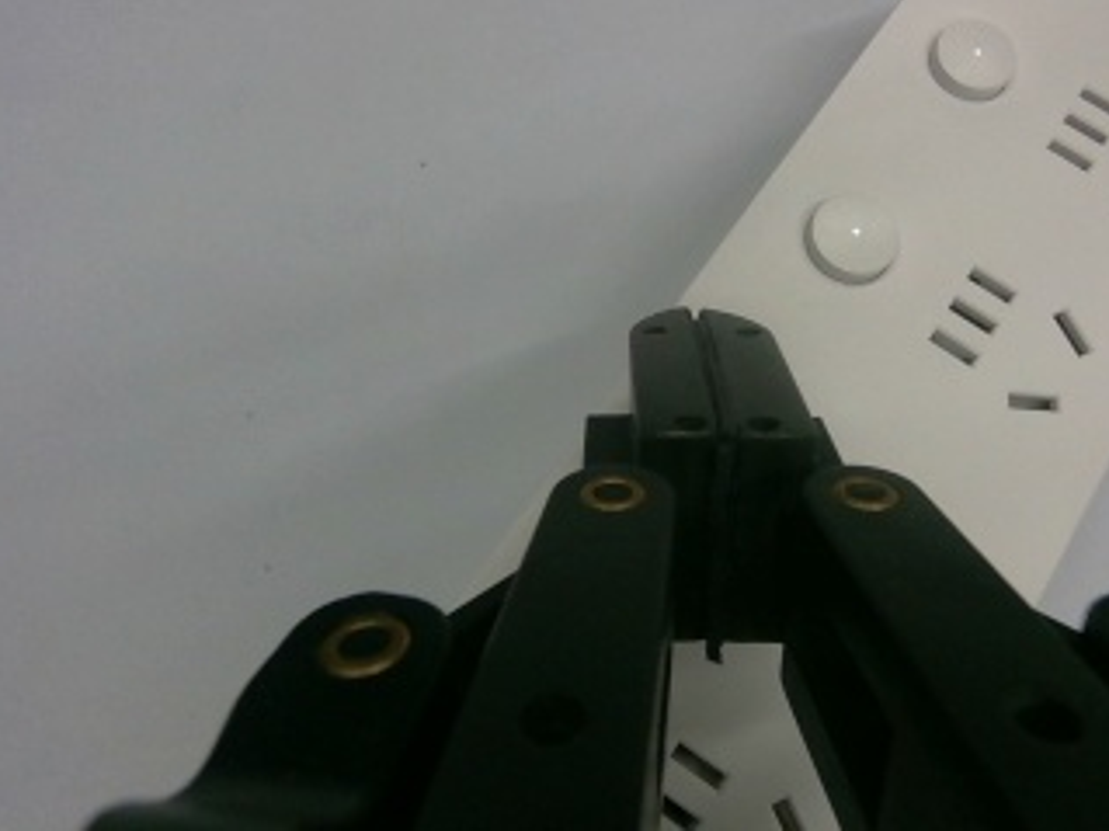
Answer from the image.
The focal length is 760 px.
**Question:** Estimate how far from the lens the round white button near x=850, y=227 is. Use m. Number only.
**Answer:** 0.120

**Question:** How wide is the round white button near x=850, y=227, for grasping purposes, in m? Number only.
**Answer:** 0.014

